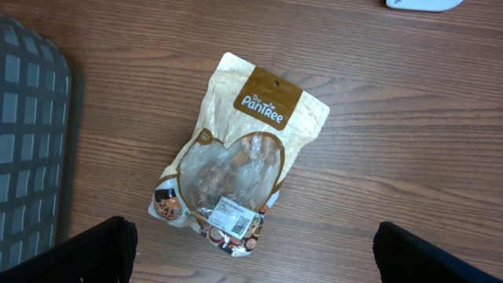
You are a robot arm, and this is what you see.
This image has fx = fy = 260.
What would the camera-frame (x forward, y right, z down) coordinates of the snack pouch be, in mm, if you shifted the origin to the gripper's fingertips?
211, 13, -63
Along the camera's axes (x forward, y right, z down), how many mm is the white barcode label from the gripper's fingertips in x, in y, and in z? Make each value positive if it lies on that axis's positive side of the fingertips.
213, -25, 57
